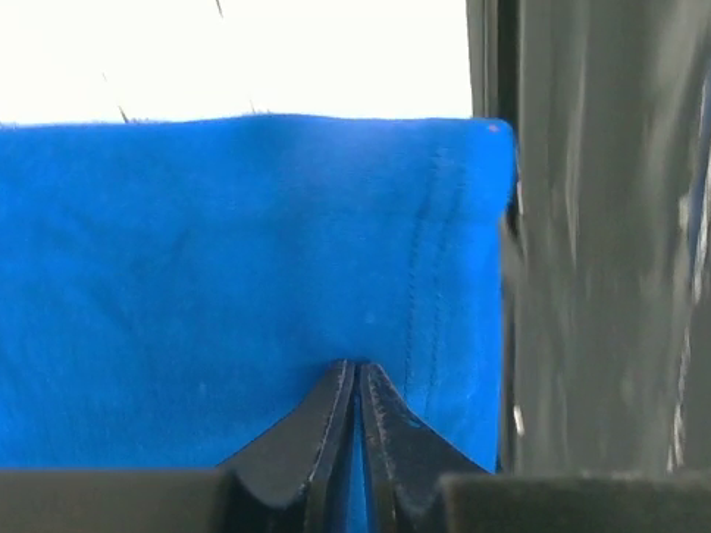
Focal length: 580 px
> Who's farther from the camera here, the surface at x=701, y=455 or the surface at x=138, y=94?
the surface at x=701, y=455
> I'd like the distance from the camera to the surface at x=329, y=285. Round it.
14 cm
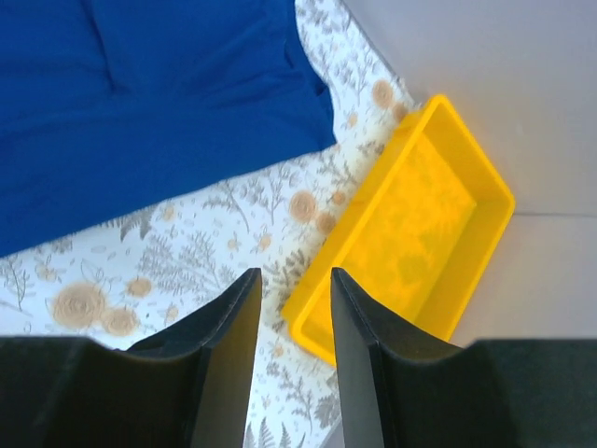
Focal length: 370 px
> Who's farther from the camera here, the surface at x=348, y=415 or the surface at x=491, y=331?
the surface at x=491, y=331
> I'd like the distance from the camera to the surface at x=409, y=382. Round it.
5 cm
